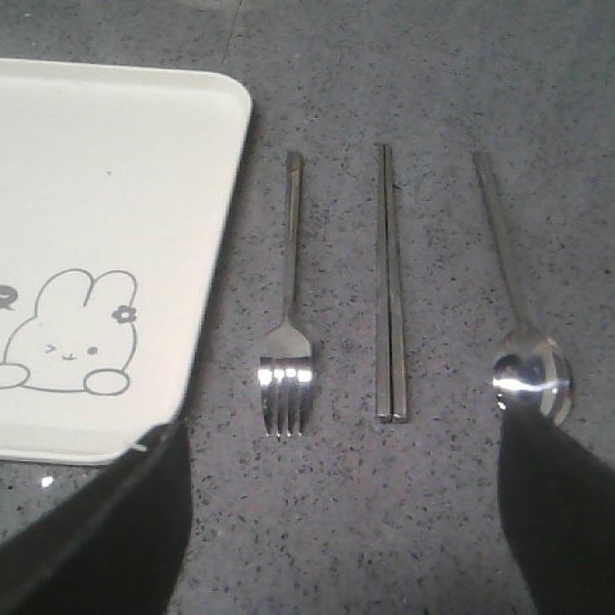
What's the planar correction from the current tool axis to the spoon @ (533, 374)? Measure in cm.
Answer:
8.8 right and 7.0 down
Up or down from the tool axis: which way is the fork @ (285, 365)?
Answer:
down
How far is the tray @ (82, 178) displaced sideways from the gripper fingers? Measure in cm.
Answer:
15.2 left
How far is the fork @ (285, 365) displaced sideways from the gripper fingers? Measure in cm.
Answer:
2.8 left
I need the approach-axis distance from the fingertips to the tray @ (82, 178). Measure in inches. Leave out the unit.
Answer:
10.6
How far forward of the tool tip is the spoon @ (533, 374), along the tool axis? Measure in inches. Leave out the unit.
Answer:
6.6
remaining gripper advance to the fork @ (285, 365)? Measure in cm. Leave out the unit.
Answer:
16.6
